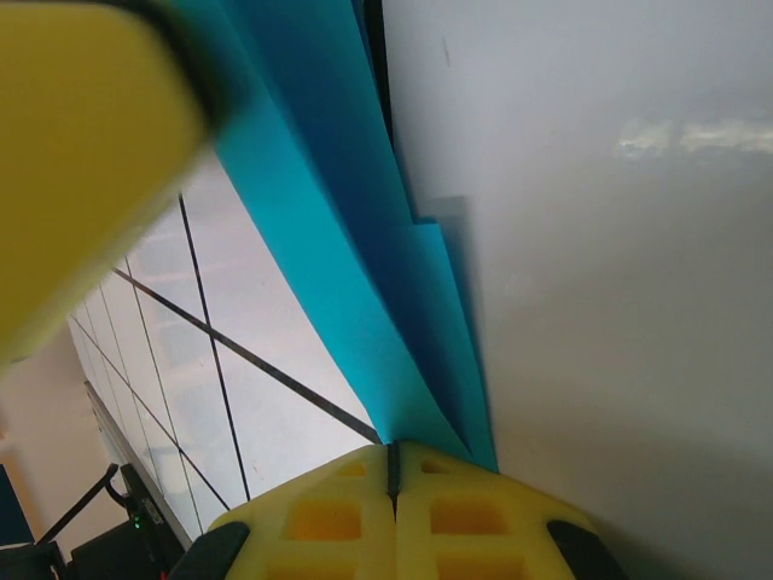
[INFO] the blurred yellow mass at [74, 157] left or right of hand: Left
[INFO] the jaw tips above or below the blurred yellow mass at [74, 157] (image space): Below
